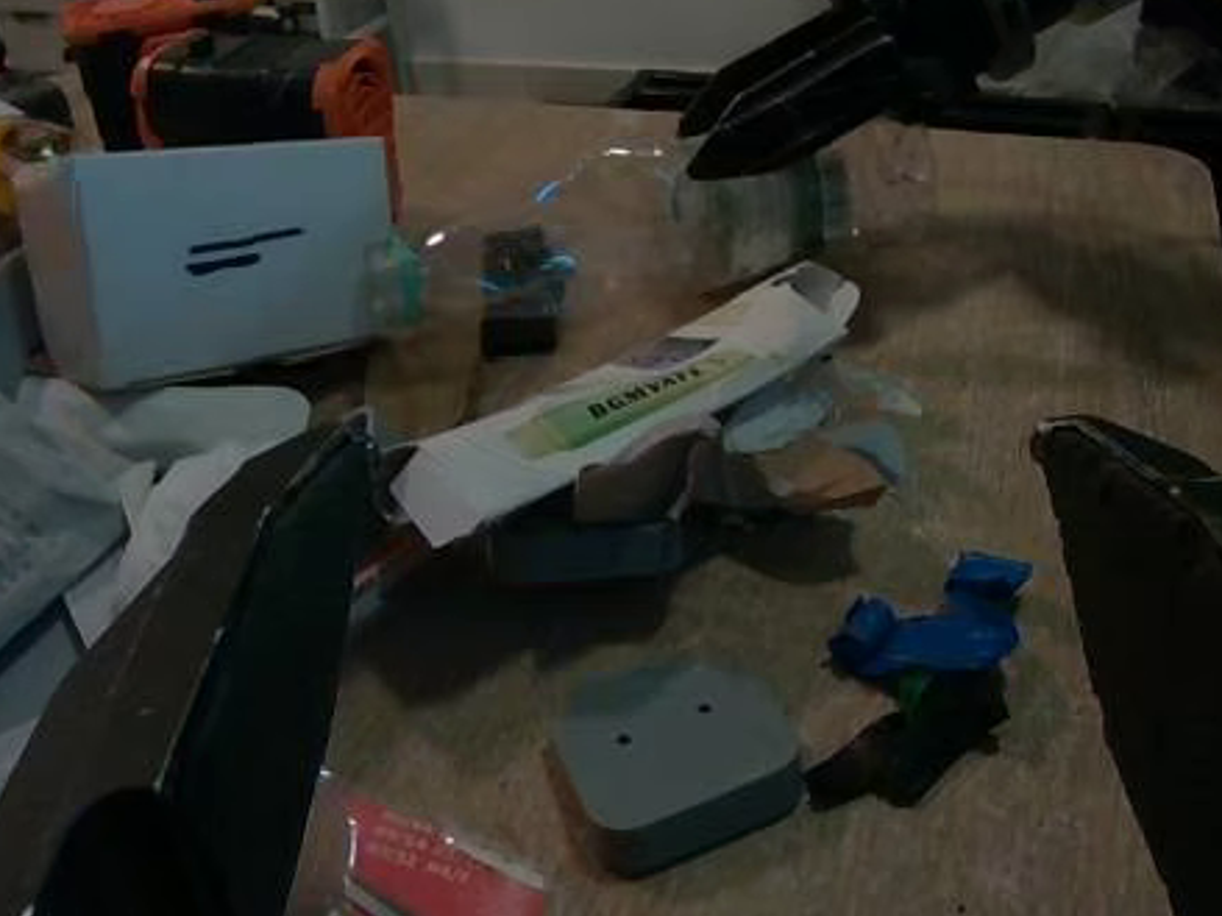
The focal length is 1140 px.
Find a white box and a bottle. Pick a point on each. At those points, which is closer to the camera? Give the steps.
White box: at (185, 260), depth: about 33.8 cm
Bottle: at (624, 229), depth: about 41.2 cm
Compare the depths: 33.8 < 41.2
Closer to the camera: white box
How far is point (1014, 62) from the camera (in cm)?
38.5
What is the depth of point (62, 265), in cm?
32.5
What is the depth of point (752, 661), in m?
0.271
